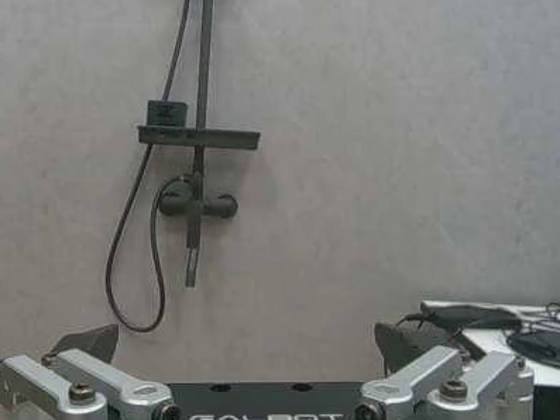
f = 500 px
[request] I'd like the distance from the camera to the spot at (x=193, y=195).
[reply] about 111.7 centimetres
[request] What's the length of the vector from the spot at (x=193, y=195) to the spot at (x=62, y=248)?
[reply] about 35.9 centimetres
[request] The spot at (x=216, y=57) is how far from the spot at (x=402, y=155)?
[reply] about 50.0 centimetres
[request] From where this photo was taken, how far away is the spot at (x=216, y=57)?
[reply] about 115.3 centimetres
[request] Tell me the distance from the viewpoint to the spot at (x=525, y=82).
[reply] about 124.6 centimetres
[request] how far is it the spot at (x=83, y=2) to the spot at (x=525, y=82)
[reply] about 105.6 centimetres
